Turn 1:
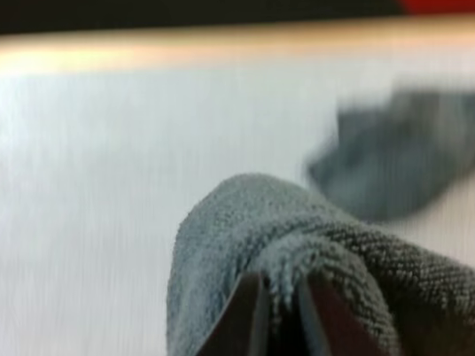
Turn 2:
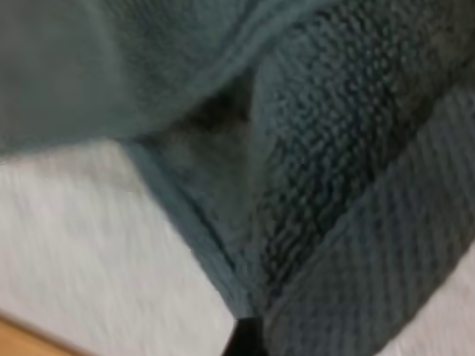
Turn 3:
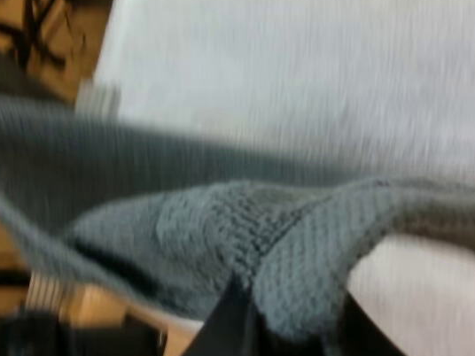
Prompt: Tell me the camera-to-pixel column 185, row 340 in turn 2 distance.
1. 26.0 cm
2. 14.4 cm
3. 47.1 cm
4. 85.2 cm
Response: 1

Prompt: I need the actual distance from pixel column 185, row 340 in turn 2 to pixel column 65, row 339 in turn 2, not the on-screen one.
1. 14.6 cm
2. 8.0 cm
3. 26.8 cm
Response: 2

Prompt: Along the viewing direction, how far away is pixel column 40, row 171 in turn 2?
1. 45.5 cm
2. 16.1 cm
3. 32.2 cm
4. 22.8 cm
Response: 4

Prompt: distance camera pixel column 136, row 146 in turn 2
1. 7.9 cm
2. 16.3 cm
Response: 2

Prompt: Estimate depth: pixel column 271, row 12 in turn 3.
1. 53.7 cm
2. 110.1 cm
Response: 1

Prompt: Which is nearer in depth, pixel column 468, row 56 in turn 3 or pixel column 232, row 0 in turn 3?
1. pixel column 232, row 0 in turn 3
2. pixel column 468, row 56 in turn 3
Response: 2

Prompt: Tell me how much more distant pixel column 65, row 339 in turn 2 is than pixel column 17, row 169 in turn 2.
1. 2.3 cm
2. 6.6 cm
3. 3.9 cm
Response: 2

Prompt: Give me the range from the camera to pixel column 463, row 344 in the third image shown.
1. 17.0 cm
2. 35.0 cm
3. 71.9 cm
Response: 2

